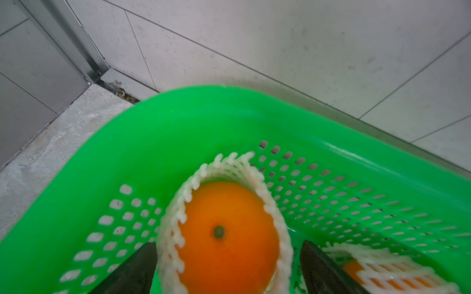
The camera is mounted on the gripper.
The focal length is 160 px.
**How far to the left or right of where the gripper is pointing is the green basket near (x=178, y=132)? Use inches. Return JSON. Count right as positive.**
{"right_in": -1.1}

**How far off is the orange near (x=223, y=237) from the hand's fingertips? Use inches. Return JSON.**
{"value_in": 0.5}

**Forward gap along the gripper's pointing direction between gripper tips and the green basket near (x=178, y=132)? Use inches. Return JSON.**
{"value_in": 0.7}

